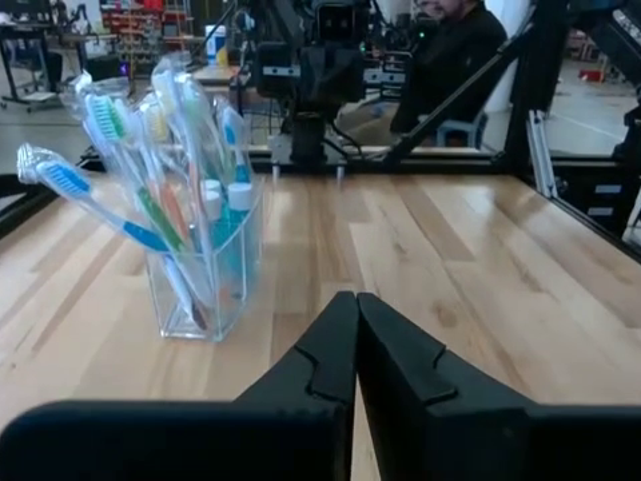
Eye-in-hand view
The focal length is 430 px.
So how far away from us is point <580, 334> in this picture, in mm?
352

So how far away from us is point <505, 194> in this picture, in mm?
641

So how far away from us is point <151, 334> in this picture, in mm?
328

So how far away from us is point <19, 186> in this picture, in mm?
541

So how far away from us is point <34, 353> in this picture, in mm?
304

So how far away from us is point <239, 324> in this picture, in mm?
345

